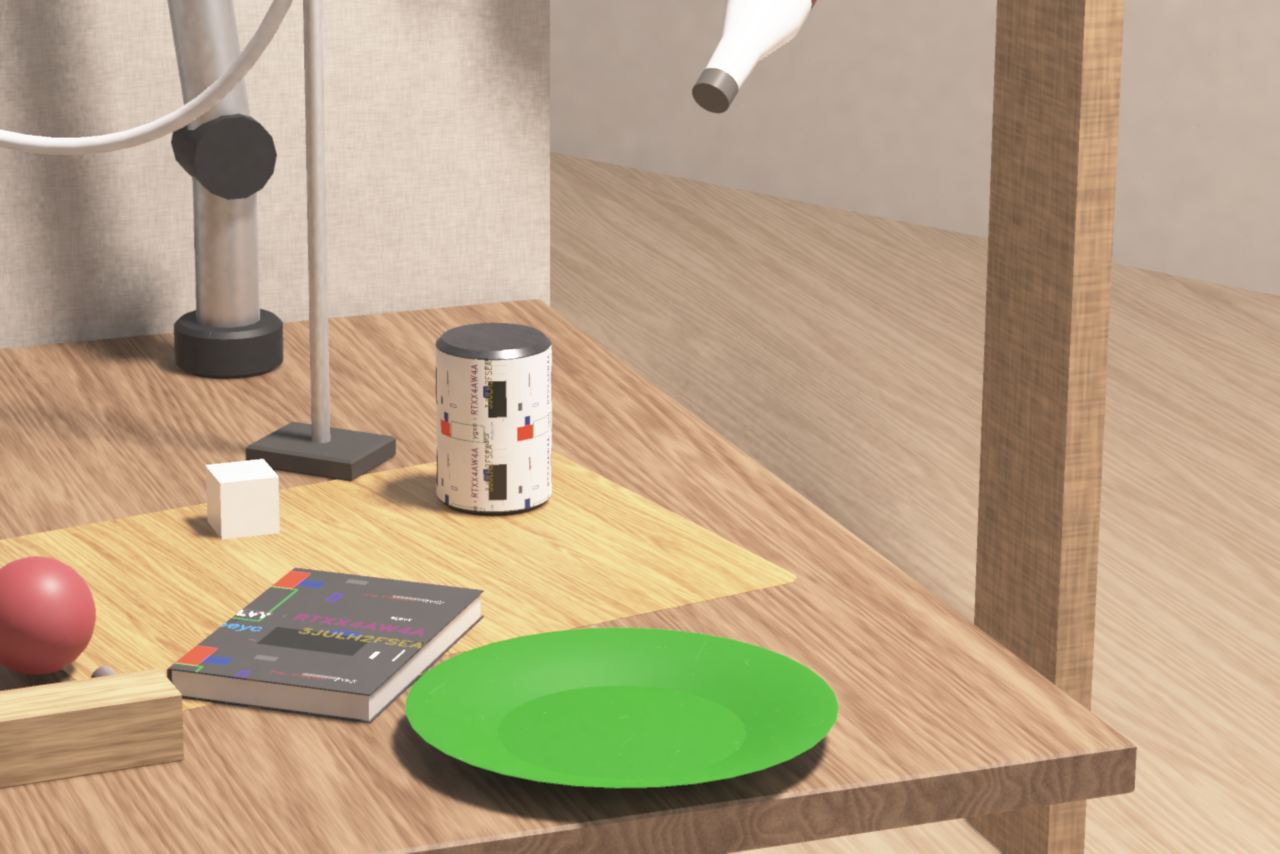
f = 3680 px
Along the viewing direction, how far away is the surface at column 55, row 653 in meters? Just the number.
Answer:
2.05
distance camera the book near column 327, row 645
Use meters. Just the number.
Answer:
2.08
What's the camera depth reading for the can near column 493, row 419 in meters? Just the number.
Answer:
2.33
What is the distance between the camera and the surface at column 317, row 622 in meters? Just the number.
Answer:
2.11
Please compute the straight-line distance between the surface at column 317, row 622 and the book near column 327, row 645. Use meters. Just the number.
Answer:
0.04
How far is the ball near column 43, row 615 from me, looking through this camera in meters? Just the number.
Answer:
2.04
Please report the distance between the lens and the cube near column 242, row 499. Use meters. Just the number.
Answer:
2.30
